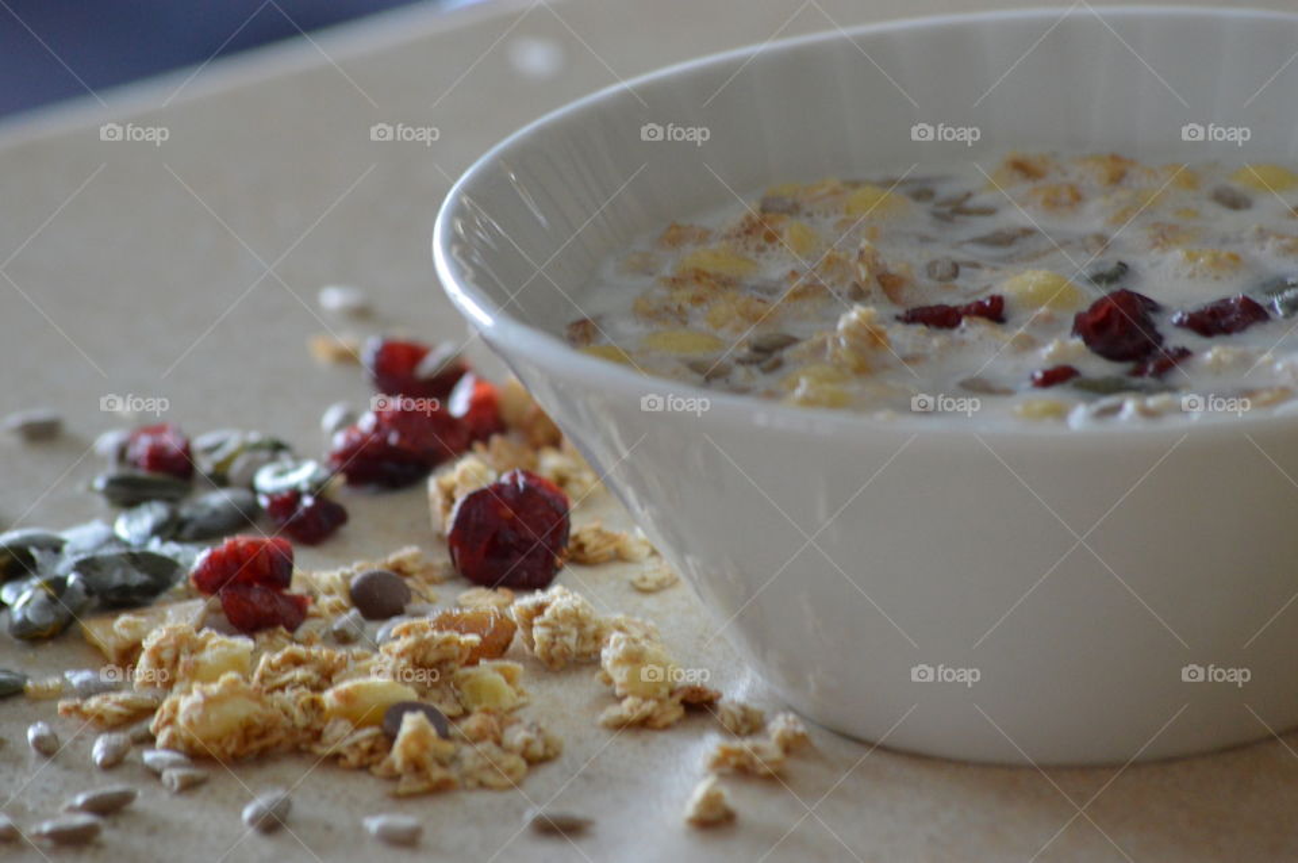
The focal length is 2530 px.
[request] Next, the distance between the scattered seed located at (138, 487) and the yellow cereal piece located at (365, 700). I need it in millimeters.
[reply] That's roughly 70 millimeters.
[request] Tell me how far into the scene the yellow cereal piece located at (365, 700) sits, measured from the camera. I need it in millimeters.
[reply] Somewhere near 257 millimeters.
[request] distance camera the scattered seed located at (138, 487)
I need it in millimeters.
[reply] Estimated at 314 millimeters.
